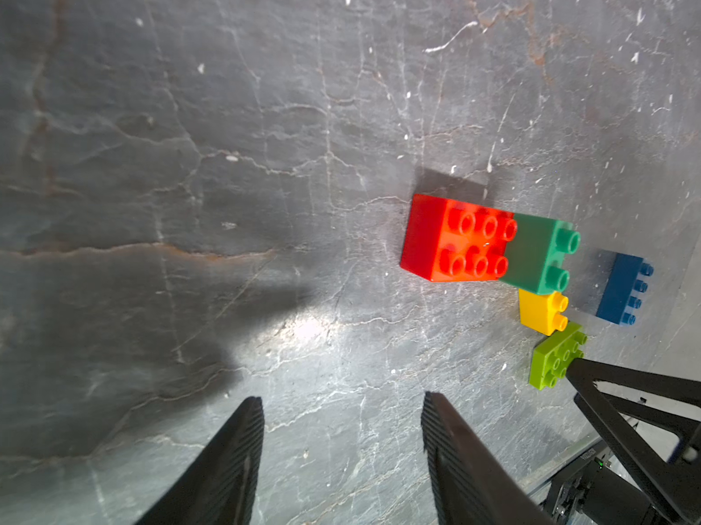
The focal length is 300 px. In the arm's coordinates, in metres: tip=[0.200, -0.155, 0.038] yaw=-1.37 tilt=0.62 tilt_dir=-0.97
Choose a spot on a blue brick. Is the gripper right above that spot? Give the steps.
Blue brick: pixel (626, 284)
Going straight down, the gripper lands at: (302, 367)
Error right in the picture ~ 0.334 m
Error up in the picture ~ -0.030 m (measured in the arm's xy plane; from this camera angle, the point appears above the landing spot)
Picture right, in the arm's axes = (cos(yaw), sin(yaw)) = (cos(-1.37), sin(-1.37)) = (0.199, -0.980)
Picture up, in the arm's axes = (-sin(yaw), cos(yaw)) = (0.980, 0.199)
Move = error right * picture right + error up * picture up = 0.334 * (0.199, -0.980) + (-0.030) * (0.980, 0.199) = (0.037, -0.333) m
Target = tip + move = (0.200, -0.155) + (0.037, -0.333) = (0.237, -0.488) m
Distance to move = sqrt(0.037**2 + (-0.333)**2) = 0.335 m
Lined up (within 0.02 m)? 0.335 >= 0.02, so no
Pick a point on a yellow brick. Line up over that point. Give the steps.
Yellow brick: pixel (542, 308)
Going straight down, the gripper lands at: (302, 367)
Error right in the picture ~ 0.160 m
Error up in the picture ~ -0.010 m (measured in the arm's xy plane; from this camera angle, the point appears above the landing spot)
Picture right, in the arm's axes = (cos(yaw), sin(yaw)) = (cos(-1.37), sin(-1.37)) = (0.199, -0.980)
Picture up, in the arm's axes = (-sin(yaw), cos(yaw)) = (0.980, 0.199)
Move = error right * picture right + error up * picture up = 0.160 * (0.199, -0.980) + (-0.010) * (0.980, 0.199) = (0.022, -0.159) m
Target = tip + move = (0.200, -0.155) + (0.022, -0.159) = (0.222, -0.314) m
Distance to move = sqrt(0.022**2 + (-0.159)**2) = 0.161 m
Lined up before the move (within 0.02 m)? 0.161 >= 0.02, so no
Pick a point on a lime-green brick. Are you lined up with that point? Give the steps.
Lime-green brick: pixel (557, 351)
Going straight down, the gripper lands at: (302, 367)
Error right in the picture ~ 0.216 m
Error up in the picture ~ -0.061 m (measured in the arm's xy plane; from this camera angle, the point appears above the landing spot)
Picture right, in the arm's axes = (cos(yaw), sin(yaw)) = (cos(-1.37), sin(-1.37)) = (0.199, -0.980)
Picture up, in the arm's axes = (-sin(yaw), cos(yaw)) = (0.980, 0.199)
Move = error right * picture right + error up * picture up = 0.216 * (0.199, -0.980) + (-0.061) * (0.980, 0.199) = (-0.017, -0.224) m
Target = tip + move = (0.200, -0.155) + (-0.017, -0.224) = (0.183, -0.379) m
Distance to move = sqrt((-0.017)**2 + (-0.224)**2) = 0.225 m
Lined up (within 0.02 m)? 0.225 >= 0.02, so no
